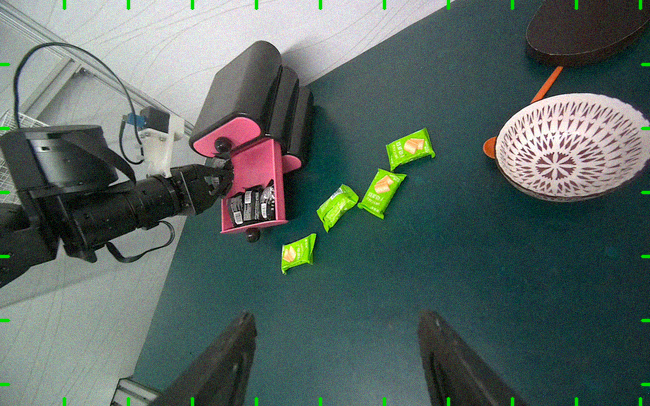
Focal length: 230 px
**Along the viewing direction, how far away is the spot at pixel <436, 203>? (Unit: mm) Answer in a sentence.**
Its depth is about 339 mm.

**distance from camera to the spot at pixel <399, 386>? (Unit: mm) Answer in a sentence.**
The spot at pixel <399, 386> sits about 276 mm away.

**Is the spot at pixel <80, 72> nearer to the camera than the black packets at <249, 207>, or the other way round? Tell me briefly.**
The black packets at <249, 207>, by the look of it.

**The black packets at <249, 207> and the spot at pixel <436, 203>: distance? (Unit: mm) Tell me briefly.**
approx 356 mm

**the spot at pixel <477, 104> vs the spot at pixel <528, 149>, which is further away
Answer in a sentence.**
I think the spot at pixel <477, 104>.

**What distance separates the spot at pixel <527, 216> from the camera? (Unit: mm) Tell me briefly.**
277 mm, roughly.

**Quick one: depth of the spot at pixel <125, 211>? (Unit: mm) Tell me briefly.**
Looks like 287 mm.

